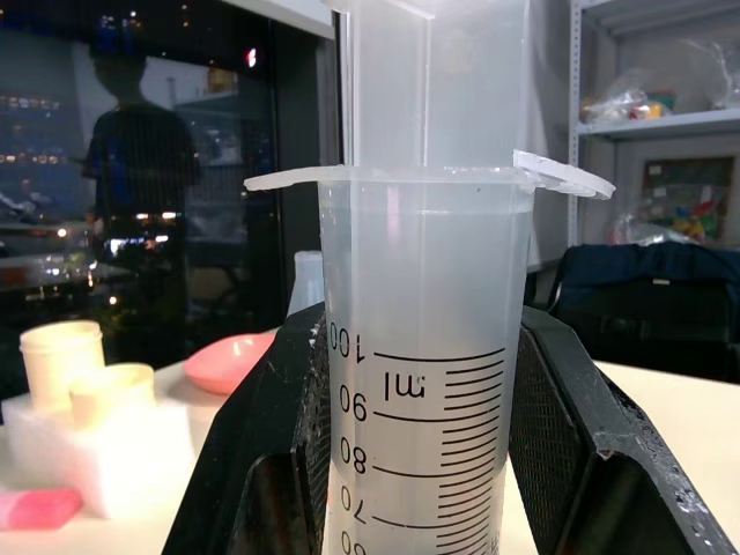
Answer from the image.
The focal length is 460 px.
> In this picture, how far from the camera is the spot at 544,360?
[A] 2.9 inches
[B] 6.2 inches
[A]
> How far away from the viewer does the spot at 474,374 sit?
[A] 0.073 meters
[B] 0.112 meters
[A]
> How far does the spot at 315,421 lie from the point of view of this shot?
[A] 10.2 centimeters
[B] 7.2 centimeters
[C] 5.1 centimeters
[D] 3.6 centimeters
[B]
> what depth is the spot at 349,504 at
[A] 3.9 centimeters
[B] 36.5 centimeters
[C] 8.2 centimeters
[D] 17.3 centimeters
[C]
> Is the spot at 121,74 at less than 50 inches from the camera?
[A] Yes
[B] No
[A]
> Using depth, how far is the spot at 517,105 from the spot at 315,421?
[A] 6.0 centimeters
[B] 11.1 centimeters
[A]
